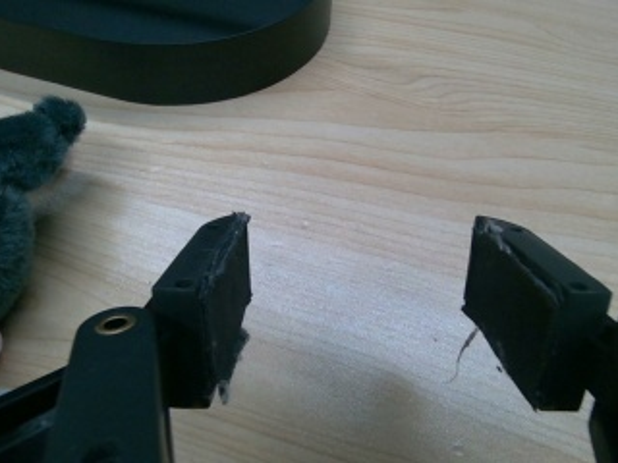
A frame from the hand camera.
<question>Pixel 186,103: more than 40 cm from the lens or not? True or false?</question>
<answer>False</answer>
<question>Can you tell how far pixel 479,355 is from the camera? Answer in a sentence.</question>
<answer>From where the picture was taken, pixel 479,355 is about 13.1 cm away.</answer>
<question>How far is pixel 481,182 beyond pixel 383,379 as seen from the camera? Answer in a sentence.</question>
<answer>The camera's distance to pixel 481,182 is greater than its distance to pixel 383,379 by 4.4 cm.</answer>
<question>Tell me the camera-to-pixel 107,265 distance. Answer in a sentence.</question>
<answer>Measured from the camera, pixel 107,265 is 14.4 cm away.</answer>
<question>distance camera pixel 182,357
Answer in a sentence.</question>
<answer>The camera is separated from pixel 182,357 by 7.4 cm.</answer>
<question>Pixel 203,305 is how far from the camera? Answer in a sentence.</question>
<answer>Pixel 203,305 sits 7.1 cm from the camera.</answer>
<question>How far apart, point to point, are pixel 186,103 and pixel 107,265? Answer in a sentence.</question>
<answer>The estimated distance from pixel 107,265 to pixel 186,103 is 8.2 cm.</answer>
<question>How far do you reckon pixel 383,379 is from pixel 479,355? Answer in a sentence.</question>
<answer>A string stretched from pixel 383,379 to pixel 479,355 would measure 3.2 cm.</answer>
